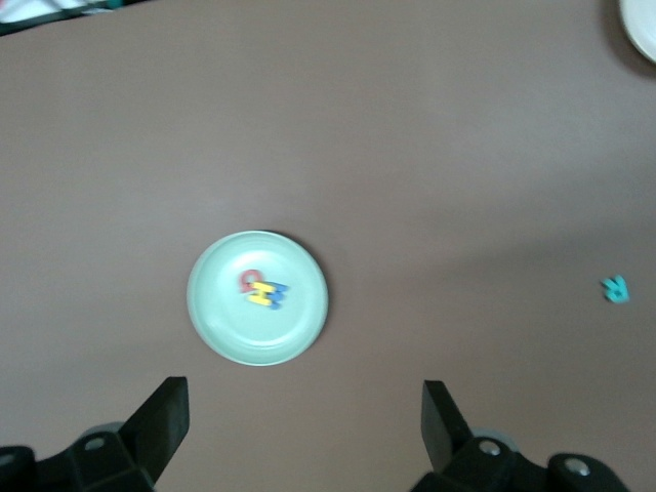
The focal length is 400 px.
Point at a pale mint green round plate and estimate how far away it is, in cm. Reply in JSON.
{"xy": [256, 291], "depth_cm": 58.7}
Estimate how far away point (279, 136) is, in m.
0.572
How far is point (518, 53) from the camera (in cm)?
54.6
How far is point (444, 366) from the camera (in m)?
0.596
